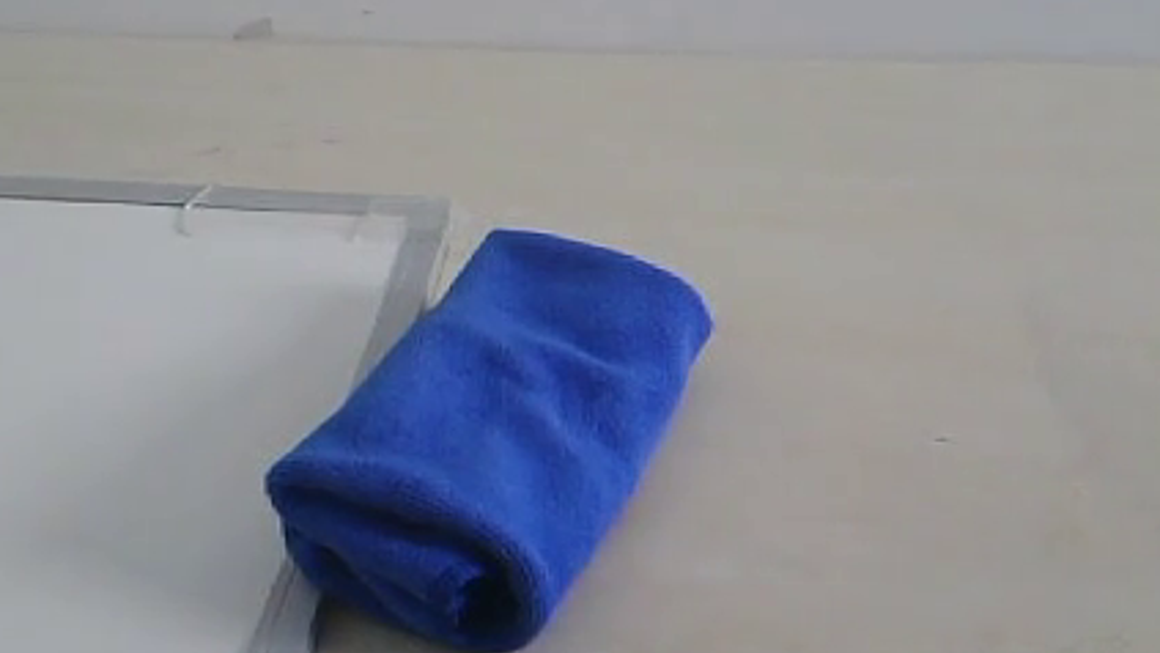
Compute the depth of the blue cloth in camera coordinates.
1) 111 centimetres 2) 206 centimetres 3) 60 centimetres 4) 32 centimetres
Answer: 4) 32 centimetres
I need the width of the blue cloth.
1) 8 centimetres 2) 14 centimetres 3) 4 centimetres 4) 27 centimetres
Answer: 1) 8 centimetres
